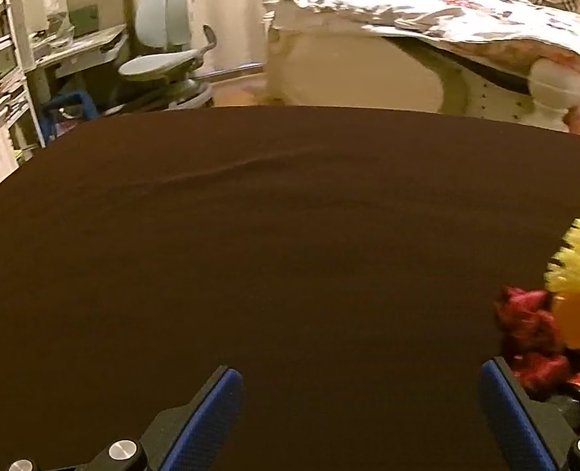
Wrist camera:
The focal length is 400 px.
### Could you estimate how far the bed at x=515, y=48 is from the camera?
It's 0.52 m away.

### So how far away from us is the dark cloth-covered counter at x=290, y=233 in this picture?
Its depth is about 0.25 m.

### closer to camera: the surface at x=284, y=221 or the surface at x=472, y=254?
The surface at x=472, y=254.

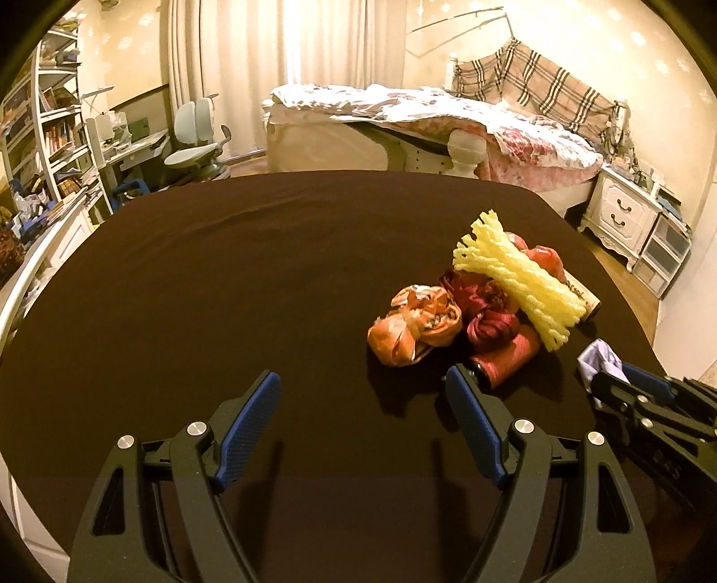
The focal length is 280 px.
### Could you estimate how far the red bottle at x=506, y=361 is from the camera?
It's 0.13 m away.

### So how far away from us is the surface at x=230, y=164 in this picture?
Its depth is about 2.21 m.

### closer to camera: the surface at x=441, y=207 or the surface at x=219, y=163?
The surface at x=441, y=207.

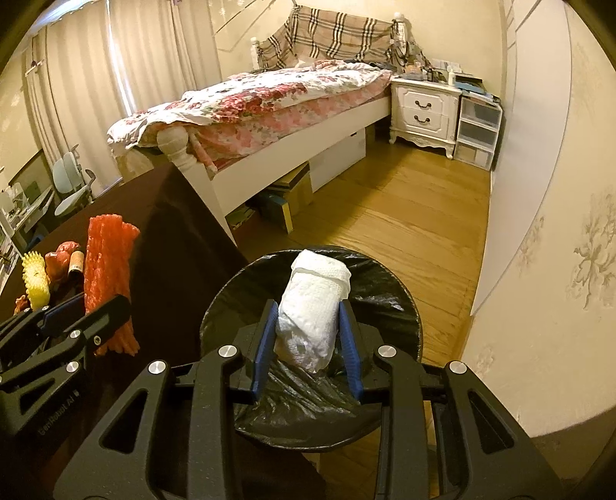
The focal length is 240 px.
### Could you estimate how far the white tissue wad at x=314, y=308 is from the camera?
It's 0.11 m away.

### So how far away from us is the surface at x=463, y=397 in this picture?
Its depth is about 0.05 m.

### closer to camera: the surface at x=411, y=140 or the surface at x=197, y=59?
The surface at x=411, y=140.

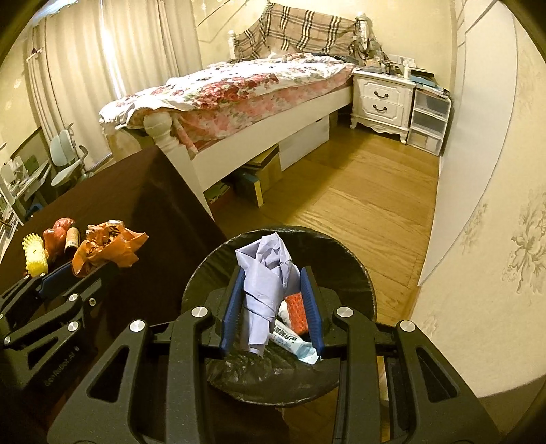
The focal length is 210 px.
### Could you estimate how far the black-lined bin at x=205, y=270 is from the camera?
It's 0.31 m away.

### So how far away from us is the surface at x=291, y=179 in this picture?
Its depth is about 1.21 m.

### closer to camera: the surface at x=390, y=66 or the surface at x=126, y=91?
The surface at x=390, y=66.

